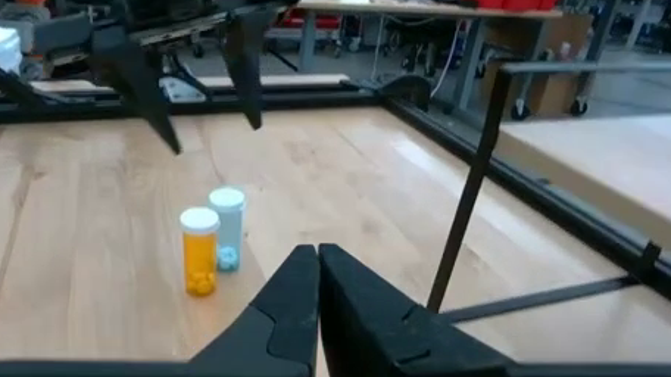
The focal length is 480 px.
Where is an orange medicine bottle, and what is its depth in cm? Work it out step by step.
Location: (199, 217)
Opposite edges: (199, 208), (199, 295)
Size in pixels = 295 − 208 = 87 px
Real size ≈ 6.4 cm
Depth = focal length × real size ÷ size in pixels = 480 × 6.4 ÷ 87 = 35.3 cm
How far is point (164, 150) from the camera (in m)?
0.559
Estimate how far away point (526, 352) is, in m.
0.312
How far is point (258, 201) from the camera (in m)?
0.470
